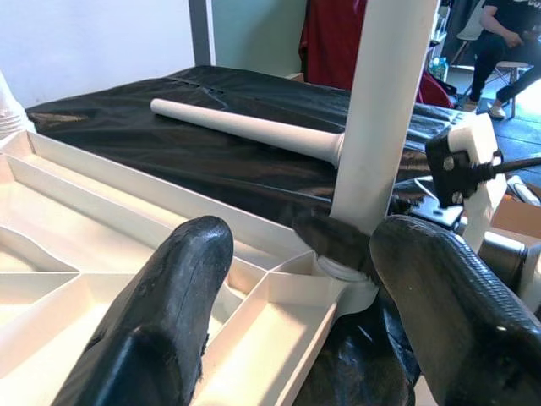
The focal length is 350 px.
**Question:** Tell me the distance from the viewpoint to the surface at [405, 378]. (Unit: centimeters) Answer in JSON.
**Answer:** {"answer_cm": 21}

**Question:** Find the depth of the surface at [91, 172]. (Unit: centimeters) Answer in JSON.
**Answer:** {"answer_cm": 35}

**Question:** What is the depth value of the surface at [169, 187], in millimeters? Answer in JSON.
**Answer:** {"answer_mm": 318}

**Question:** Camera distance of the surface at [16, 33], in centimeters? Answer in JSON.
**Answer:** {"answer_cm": 55}

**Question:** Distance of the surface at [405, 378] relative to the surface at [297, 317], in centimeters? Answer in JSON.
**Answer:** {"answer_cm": 8}

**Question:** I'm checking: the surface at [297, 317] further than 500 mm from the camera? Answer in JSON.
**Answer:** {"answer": false}

